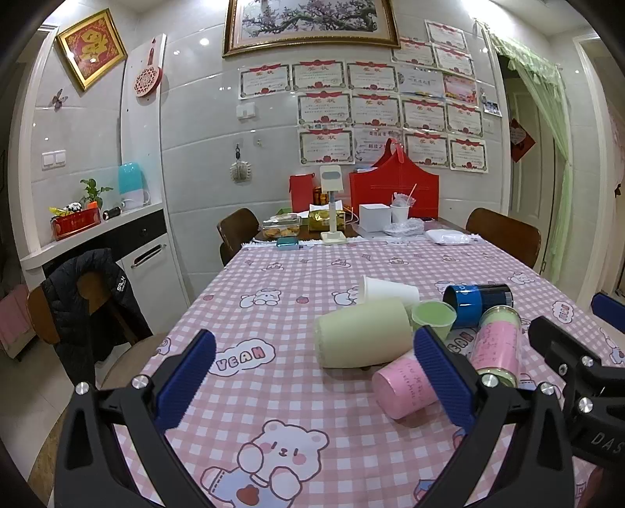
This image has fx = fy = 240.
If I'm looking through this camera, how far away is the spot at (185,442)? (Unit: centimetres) 15.9 centimetres
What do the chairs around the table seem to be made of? They seem to be made of brown wood.
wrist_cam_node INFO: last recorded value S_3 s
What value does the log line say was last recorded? The log line gives the last recorded value as S_3 s.
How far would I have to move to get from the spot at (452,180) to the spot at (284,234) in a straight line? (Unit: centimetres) 95.6 centimetres
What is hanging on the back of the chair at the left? A black puffy jacket is hanging on the back of that chair.
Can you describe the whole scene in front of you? I'm looking across a table covered with a pink checked cloth with cartoon bears, with several cups and cans grouped on it, some lying on their sides. Behind them are a red bag, a white box and other items at the far end of the table, with wooden chairs around it. The pale tiled wall beyond holds many certificates and a framed picture of a blossoming tree, and a doorway with a green curtain is on the right.
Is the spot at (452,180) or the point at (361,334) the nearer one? the point at (361,334)
